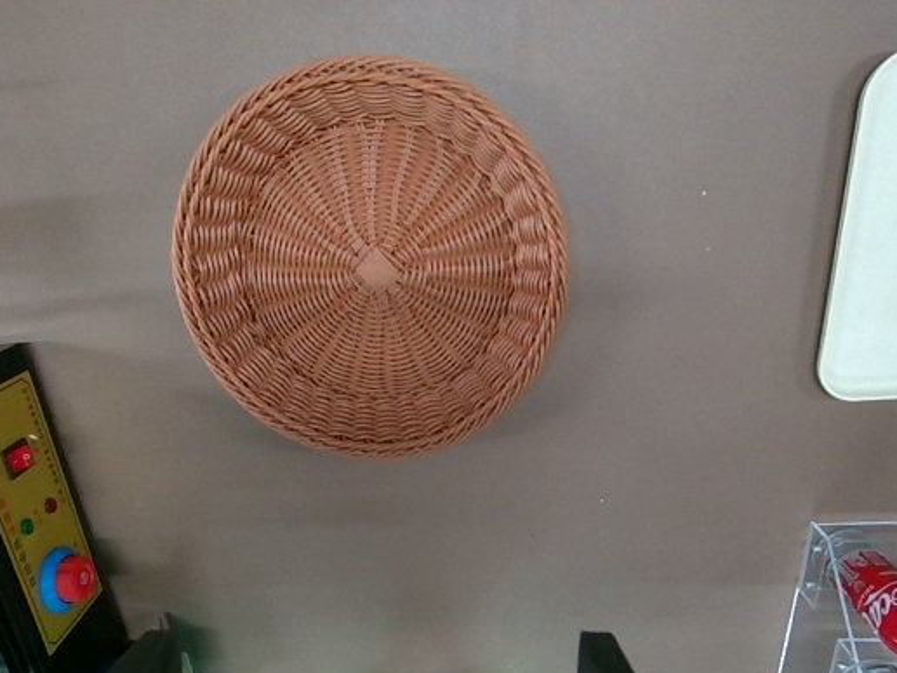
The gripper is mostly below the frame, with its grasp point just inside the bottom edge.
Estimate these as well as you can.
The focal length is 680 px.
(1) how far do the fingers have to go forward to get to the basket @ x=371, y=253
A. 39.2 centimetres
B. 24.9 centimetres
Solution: A. 39.2 centimetres
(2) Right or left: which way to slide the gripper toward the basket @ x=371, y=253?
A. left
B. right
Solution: A. left
